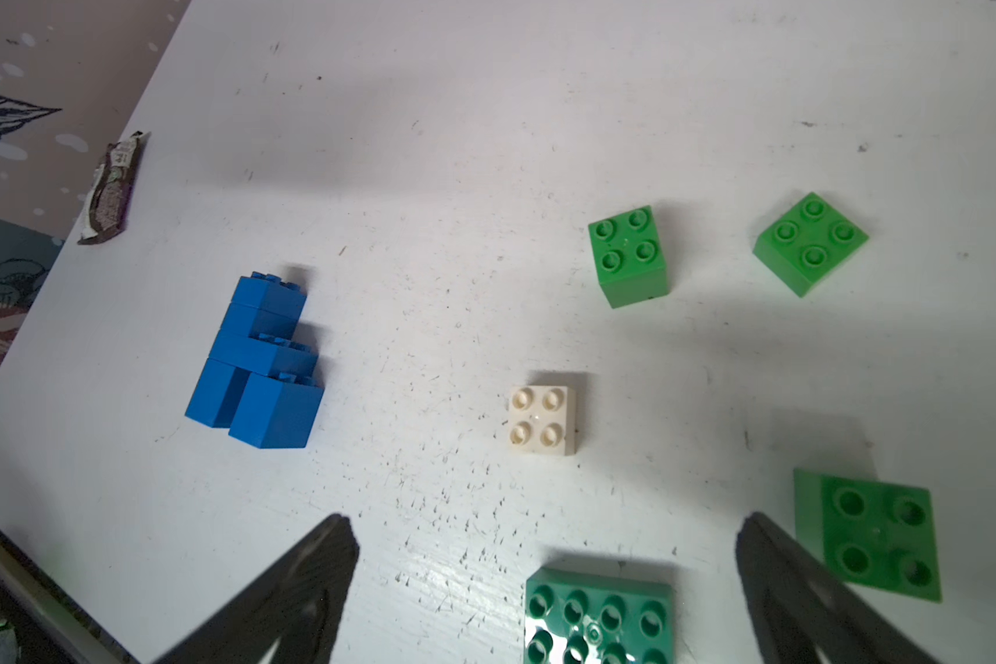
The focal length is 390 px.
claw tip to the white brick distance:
10.2 cm.
